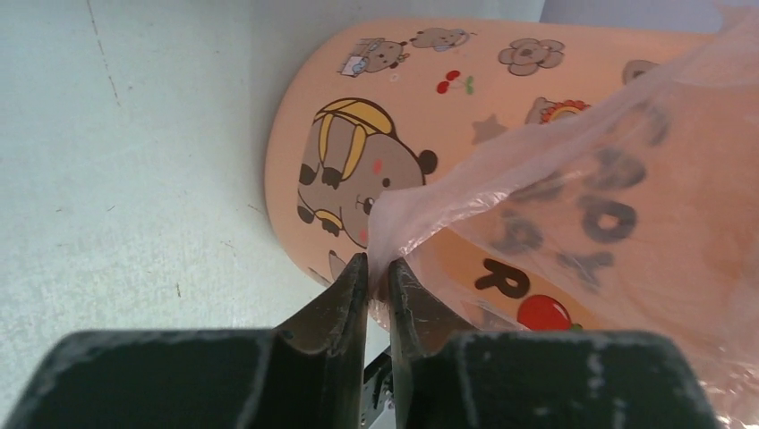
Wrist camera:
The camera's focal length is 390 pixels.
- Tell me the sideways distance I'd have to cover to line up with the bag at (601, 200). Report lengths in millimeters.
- Right by 79 millimetres.
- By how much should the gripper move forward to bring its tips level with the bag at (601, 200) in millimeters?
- 8 millimetres.
